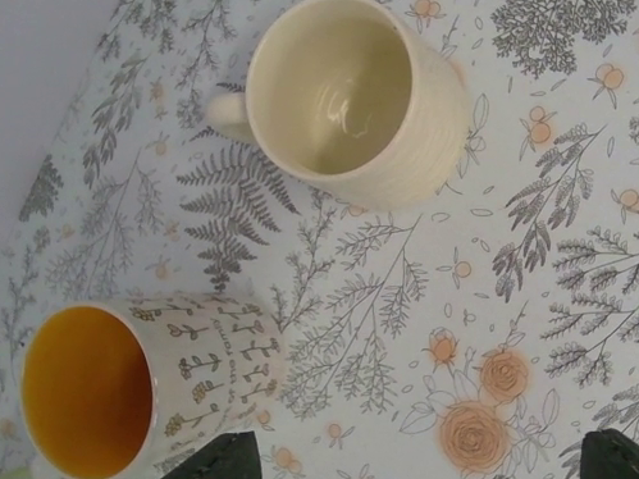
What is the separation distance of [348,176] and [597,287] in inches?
5.85

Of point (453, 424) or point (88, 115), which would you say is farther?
point (88, 115)

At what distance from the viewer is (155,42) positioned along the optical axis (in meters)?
0.428

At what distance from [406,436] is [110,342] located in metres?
0.177

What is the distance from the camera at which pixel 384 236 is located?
340 millimetres

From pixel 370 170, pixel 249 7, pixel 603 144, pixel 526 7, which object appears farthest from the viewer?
pixel 249 7

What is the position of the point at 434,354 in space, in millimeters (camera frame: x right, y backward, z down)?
(69, -322, 68)

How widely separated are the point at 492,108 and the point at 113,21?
299 millimetres

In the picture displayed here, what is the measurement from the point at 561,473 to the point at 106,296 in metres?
0.339

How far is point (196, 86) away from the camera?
0.410m

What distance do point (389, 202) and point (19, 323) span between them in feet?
1.093

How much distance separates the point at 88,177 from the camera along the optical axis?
453mm

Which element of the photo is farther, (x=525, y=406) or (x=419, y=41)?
(x=525, y=406)

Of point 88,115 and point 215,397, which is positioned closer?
point 215,397

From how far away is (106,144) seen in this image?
1.463ft

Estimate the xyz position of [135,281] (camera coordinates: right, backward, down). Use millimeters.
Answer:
(-131, -428, 31)

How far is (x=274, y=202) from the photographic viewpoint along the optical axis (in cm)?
37.7

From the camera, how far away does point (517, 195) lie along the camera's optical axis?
0.304 meters

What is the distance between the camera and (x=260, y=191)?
1.255 ft

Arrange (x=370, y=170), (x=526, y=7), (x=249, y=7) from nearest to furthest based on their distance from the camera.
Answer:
(x=370, y=170), (x=526, y=7), (x=249, y=7)

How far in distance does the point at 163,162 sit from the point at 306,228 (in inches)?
4.97

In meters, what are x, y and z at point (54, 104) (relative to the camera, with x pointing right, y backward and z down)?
(-0.197, -0.458, -0.102)

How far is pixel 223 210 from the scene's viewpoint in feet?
1.298
